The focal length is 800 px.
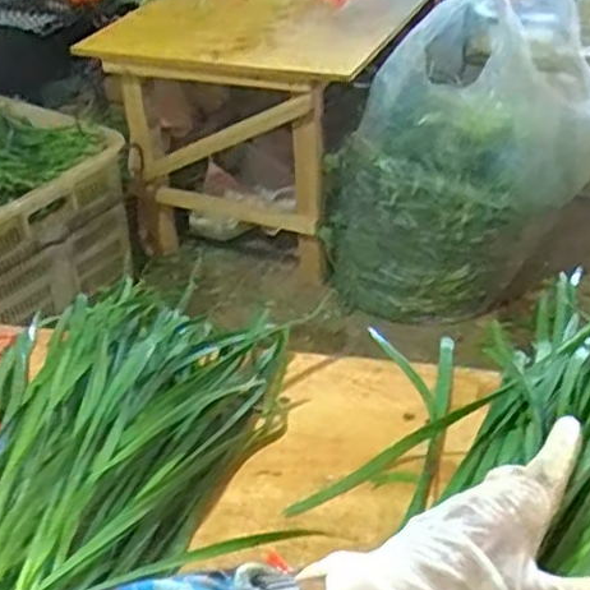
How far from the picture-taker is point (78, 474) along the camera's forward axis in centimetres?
47.9

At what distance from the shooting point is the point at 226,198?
1772mm

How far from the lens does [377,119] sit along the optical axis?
1.462 metres

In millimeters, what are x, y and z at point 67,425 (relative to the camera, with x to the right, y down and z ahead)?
(-152, 87, 526)

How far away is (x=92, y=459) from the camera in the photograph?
489mm

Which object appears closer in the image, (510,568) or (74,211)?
(510,568)

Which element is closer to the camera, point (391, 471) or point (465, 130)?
point (391, 471)

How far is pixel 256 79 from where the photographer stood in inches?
57.47

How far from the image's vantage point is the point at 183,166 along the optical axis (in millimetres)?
1696

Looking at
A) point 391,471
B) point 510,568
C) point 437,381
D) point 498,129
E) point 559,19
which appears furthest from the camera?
point 559,19

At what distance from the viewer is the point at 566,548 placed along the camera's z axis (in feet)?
1.246

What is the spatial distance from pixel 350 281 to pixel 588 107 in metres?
0.556

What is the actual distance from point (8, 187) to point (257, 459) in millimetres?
1037

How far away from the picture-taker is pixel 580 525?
0.388m

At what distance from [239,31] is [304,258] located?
0.477 m

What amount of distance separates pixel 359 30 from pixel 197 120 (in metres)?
0.471

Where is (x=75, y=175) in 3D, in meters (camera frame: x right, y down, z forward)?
(-0.408, -0.222, 1.489)

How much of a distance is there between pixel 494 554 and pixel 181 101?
1559 millimetres

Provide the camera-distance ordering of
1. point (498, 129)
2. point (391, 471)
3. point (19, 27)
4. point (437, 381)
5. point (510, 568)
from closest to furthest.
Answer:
point (510, 568)
point (391, 471)
point (437, 381)
point (498, 129)
point (19, 27)

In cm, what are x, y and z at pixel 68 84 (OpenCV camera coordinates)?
(-59.4, -54.9, 210.3)

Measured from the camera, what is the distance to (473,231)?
4.899ft

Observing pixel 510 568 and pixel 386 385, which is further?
pixel 386 385

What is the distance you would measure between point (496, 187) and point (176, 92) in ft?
2.323
